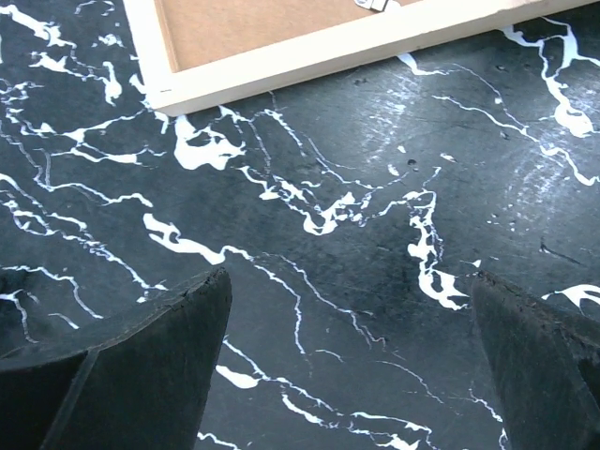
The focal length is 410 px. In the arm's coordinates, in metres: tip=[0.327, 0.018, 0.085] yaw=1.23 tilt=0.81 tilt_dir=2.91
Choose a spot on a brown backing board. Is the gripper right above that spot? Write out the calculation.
Brown backing board: at (213, 28)
Spot straight below the gripper: (366, 253)
Offset right in the picture ≈ -0.079 m
Offset up in the picture ≈ 0.118 m
Picture right, in the arm's axes = (cos(yaw), sin(yaw)) = (cos(1.23), sin(1.23)) = (0.334, 0.942)
Picture up, in the arm's axes = (-sin(yaw), cos(yaw)) = (-0.942, 0.334)
Move = offset right × picture right + offset up × picture up = -0.079 × (0.334, 0.942) + 0.118 × (-0.942, 0.334) = (-0.138, -0.035) m
Target = tip + move = (0.327, 0.018) + (-0.138, -0.035) = (0.189, -0.017) m
Distance to move = √((-0.138)² + (-0.035)²) = 0.142 m
Lined up (within 0.02 m)? 0.142 ≥ 0.02, so no
